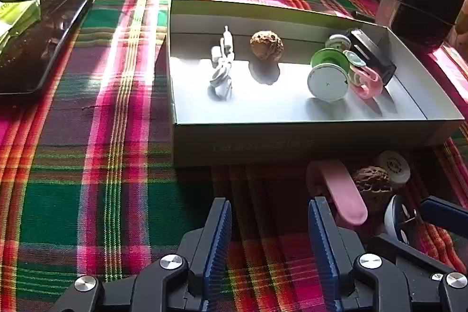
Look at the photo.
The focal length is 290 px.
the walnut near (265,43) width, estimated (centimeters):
3
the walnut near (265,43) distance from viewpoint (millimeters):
230
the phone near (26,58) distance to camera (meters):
0.17
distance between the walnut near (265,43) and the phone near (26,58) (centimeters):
20
